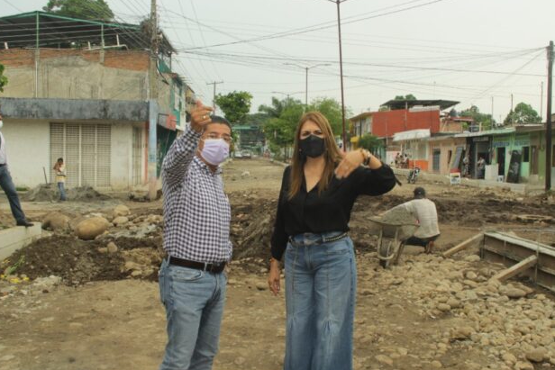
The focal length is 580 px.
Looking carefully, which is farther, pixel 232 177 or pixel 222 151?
pixel 232 177

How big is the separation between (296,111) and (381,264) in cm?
5861

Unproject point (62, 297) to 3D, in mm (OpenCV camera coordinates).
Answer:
(-2426, 1273, 6578)

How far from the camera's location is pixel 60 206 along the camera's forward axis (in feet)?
56.1

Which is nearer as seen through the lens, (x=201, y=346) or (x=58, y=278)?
(x=201, y=346)

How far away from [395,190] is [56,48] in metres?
19.6

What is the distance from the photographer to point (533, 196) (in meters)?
22.3

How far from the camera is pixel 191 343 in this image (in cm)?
295

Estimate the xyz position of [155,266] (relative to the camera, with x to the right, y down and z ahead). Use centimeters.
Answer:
(-169, 114, 805)

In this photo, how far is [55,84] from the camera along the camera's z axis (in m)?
28.9

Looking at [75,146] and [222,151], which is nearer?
[222,151]

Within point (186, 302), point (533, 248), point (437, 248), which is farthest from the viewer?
point (437, 248)

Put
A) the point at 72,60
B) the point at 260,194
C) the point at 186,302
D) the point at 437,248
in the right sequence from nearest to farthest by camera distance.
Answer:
the point at 186,302, the point at 437,248, the point at 260,194, the point at 72,60

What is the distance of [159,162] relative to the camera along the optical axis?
30.1 metres

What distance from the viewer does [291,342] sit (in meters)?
3.08

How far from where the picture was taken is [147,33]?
70.0 feet

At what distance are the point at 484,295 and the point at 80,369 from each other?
447 cm

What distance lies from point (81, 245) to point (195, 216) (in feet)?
20.8

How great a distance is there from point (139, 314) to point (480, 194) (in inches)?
770

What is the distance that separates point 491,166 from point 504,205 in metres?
14.7

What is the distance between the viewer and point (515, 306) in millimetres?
6082

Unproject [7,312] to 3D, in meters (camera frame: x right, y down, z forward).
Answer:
(-2.71, 1.29, 5.86)

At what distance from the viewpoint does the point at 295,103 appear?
243ft
